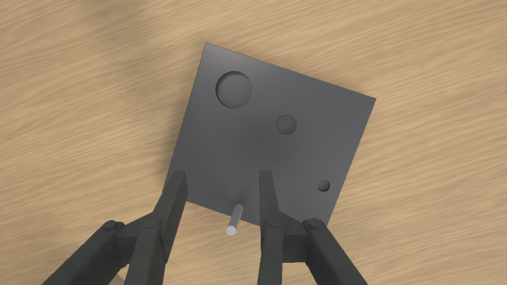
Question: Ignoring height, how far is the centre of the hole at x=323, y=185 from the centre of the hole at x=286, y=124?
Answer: 6.6 centimetres

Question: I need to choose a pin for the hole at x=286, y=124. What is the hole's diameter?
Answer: 1.8 centimetres

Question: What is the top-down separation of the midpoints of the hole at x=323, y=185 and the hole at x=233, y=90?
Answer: 12.0 centimetres

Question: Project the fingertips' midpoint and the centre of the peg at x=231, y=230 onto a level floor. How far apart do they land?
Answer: 6.2 centimetres

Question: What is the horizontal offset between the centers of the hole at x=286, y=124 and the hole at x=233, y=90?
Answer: 5.7 centimetres

